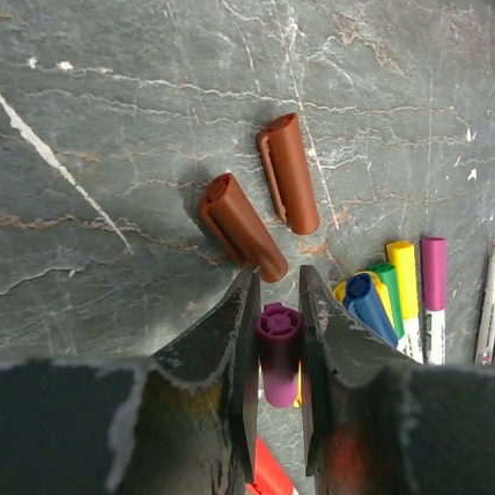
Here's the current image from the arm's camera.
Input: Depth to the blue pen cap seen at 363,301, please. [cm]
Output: 17.1
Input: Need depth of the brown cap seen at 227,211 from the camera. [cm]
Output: 13.3
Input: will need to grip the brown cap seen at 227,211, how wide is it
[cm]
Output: 1.4
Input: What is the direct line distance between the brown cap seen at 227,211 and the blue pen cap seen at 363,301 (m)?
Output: 0.069
